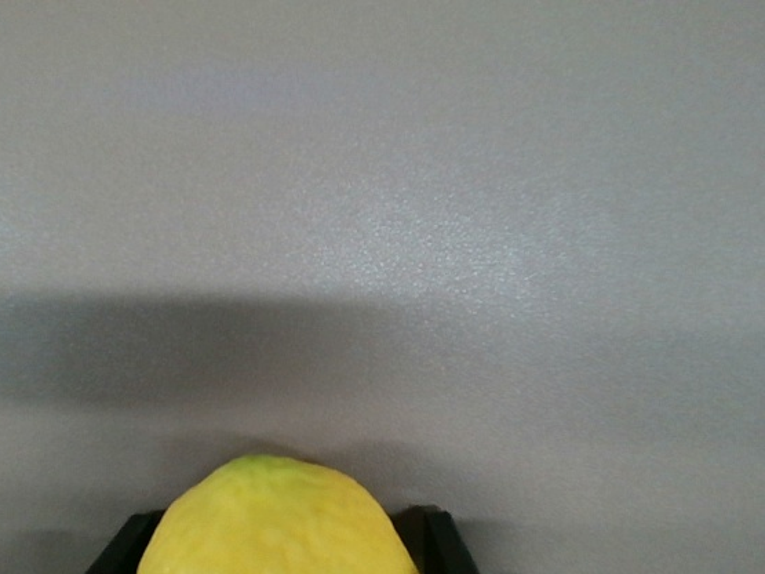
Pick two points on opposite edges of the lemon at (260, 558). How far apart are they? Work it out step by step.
Actual size ≈ 6.0 cm
Edges: (142, 558), (410, 558)
Apparent size = 410 - 142 = 268 px
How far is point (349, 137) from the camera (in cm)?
14.2
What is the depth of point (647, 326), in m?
0.146
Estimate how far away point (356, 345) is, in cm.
14.6
